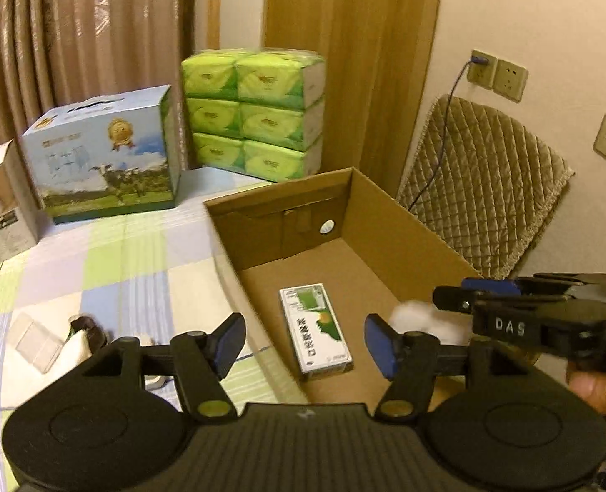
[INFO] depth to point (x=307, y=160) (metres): 0.576
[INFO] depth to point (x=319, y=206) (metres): 0.436
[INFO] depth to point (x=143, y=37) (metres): 0.980
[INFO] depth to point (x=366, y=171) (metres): 0.910
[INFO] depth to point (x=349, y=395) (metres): 0.316
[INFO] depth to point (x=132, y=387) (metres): 0.062
